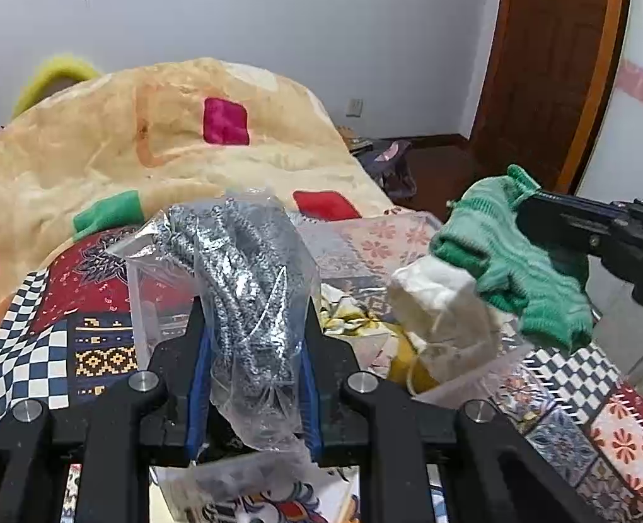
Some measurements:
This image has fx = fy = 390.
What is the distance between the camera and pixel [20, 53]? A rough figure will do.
approx. 883 mm
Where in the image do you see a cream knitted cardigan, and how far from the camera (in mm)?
not in this picture
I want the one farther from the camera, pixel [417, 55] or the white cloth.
pixel [417, 55]
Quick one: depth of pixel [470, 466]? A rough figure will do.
approx. 64 mm
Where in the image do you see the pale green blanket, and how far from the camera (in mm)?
pale green blanket not visible
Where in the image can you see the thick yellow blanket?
[142, 157]
